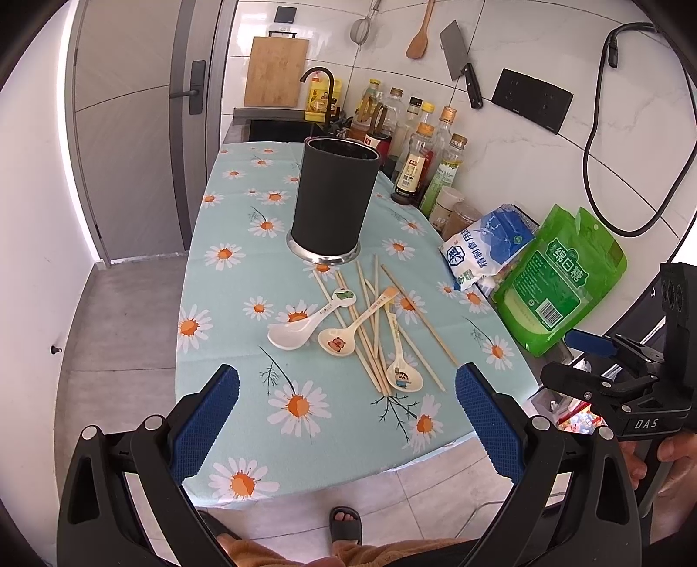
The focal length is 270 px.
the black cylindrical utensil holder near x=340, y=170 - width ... 0.10 meters
